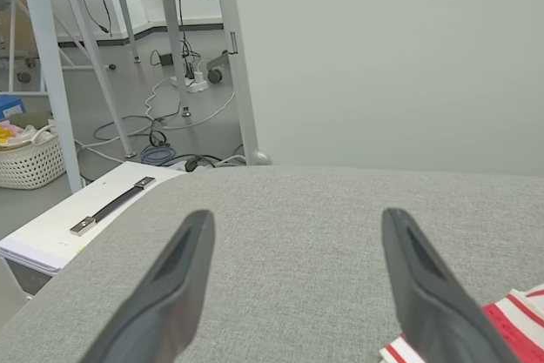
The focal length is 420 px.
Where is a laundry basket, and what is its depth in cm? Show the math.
Location: (23, 167)
Opposite edges: (14, 146), (20, 188)
Size in the image = sqrt((20 - 14)**2 + (188 - 146)**2) = 42 px
True size ~ 12.6 cm
Distance from the camera = focal length * true size / size in the image = 420 * 12.6 / 42 = 126.0 cm
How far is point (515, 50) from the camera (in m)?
0.55
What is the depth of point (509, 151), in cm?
63.1
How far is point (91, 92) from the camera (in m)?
2.08
